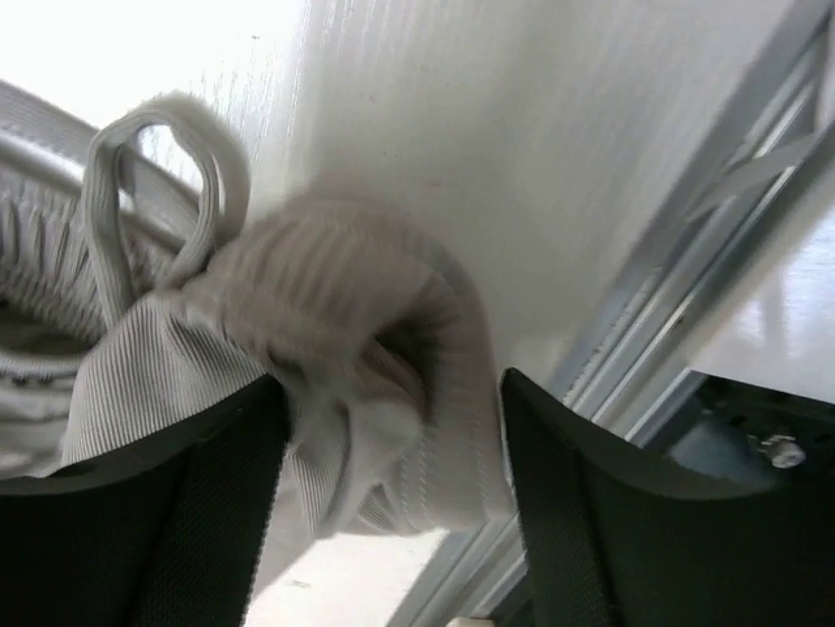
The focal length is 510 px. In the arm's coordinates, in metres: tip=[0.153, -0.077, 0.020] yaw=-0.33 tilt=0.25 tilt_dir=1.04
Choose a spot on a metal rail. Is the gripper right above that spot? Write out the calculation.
Metal rail: pixel (679, 289)
Spot straight below the gripper: (396, 378)
Offset right in the picture ≈ 0.100 m
Offset up in the picture ≈ 0.006 m
Picture right, in the arm's axes = (cos(yaw), sin(yaw)) = (cos(-0.33), sin(-0.33)) = (0.946, -0.324)
Picture up, in the arm's axes = (-sin(yaw), cos(yaw)) = (0.324, 0.946)
Move = offset right * picture right + offset up * picture up = 0.100 * (0.946, -0.324) + 0.006 * (0.324, 0.946) = (0.097, -0.027) m
Target = tip + move = (0.153, -0.077) + (0.097, -0.027) = (0.250, -0.104) m
Length of the move = sqrt(0.097^2 + (-0.027)^2) = 0.101 m
Lined up (within 0.02 m)? 0.101 >= 0.02, so no
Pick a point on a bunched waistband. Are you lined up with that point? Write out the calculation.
Bunched waistband: pixel (354, 340)
Spot straight below the gripper: (396, 378)
Offset right in the picture ≈ -0.010 m
Offset up in the picture ≈ 0.023 m
Picture right, in the arm's axes = (cos(yaw), sin(yaw)) = (cos(-0.33), sin(-0.33)) = (0.946, -0.324)
Picture up, in the arm's axes = (-sin(yaw), cos(yaw)) = (0.324, 0.946)
Move = offset right * picture right + offset up * picture up = -0.010 * (0.946, -0.324) + 0.023 * (0.324, 0.946) = (-0.002, 0.025) m
Target = tip + move = (0.153, -0.077) + (-0.002, 0.025) = (0.151, -0.052) m
Length of the move = sqrt((-0.002)^2 + 0.025^2) = 0.025 m
Lined up (within 0.02 m)? 0.025 >= 0.02, so no
